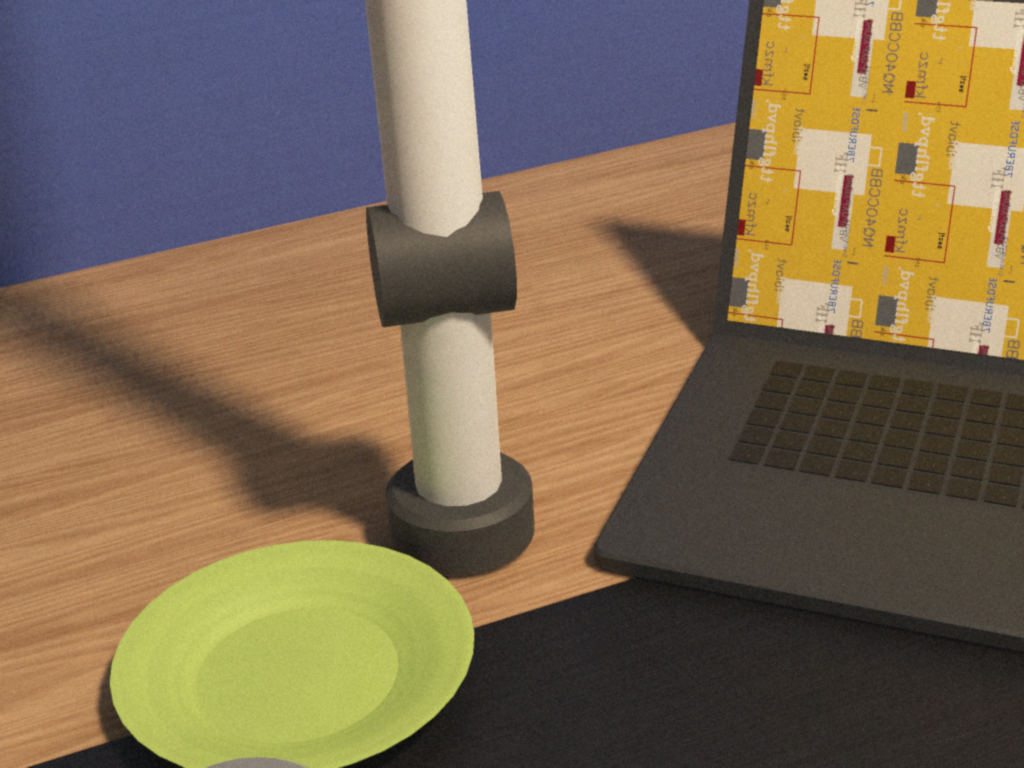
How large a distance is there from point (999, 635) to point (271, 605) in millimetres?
344

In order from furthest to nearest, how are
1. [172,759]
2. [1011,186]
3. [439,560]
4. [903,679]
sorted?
1. [1011,186]
2. [439,560]
3. [903,679]
4. [172,759]

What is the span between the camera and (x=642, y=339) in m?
0.990

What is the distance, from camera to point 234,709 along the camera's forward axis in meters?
0.704

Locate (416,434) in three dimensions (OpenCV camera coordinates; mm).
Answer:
(-47, 25, 770)

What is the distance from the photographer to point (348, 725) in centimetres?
69.2

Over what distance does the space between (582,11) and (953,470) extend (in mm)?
528

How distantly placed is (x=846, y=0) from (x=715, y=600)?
0.374 meters

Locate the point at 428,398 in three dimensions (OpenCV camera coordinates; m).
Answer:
(-0.040, 0.007, 0.751)

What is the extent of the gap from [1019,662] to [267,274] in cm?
59.4

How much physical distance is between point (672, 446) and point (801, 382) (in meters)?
0.101

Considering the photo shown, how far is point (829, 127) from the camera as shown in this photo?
3.031 feet

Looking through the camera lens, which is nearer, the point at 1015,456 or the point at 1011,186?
the point at 1015,456

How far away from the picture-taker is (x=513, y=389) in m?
0.944

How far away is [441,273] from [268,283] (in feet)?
1.317

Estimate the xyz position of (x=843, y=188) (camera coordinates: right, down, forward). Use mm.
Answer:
(196, -116, 926)

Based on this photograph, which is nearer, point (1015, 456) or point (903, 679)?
point (903, 679)

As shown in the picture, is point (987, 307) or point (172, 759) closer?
point (172, 759)

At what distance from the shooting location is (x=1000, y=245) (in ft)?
2.947

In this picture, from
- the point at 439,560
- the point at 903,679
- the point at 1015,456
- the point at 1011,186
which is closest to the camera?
the point at 903,679

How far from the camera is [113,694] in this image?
696mm

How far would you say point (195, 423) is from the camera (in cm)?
92.9

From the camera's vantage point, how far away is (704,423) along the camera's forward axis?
0.877m
